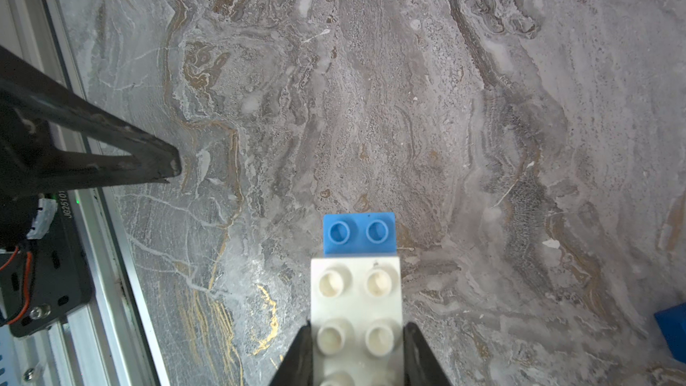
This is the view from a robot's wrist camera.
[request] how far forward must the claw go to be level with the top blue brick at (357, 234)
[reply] 2.8 cm
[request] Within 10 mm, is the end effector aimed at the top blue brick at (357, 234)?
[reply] no
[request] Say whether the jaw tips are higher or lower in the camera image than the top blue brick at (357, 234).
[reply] lower
